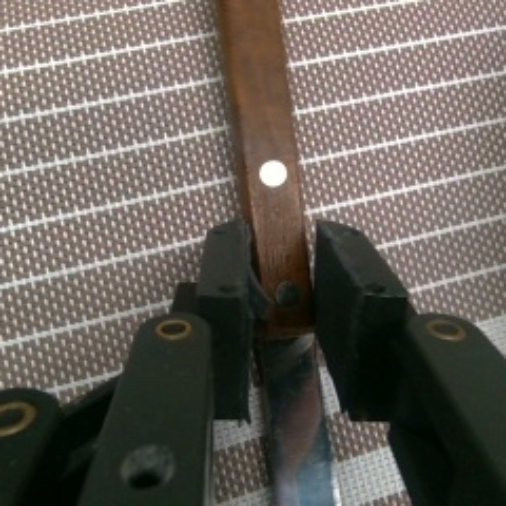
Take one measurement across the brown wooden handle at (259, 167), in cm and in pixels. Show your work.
Real size ≈ 1.3 cm
Opposite edges: (236, 170), (297, 163)
Size in the image = √((297 − 236)² + (170 − 163)²) = 61 px
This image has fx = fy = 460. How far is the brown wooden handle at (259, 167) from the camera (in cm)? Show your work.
Depth = focal length × real size ÷ size in the image = 460 × 1.3 ÷ 61 = 9.8 cm
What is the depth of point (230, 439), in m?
0.105
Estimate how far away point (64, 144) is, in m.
0.112
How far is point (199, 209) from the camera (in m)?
0.114
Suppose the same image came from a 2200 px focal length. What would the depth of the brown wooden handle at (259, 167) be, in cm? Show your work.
Depth = focal length × real size ÷ size in the image = 2200 × 1.3 ÷ 61 = 46.9 cm
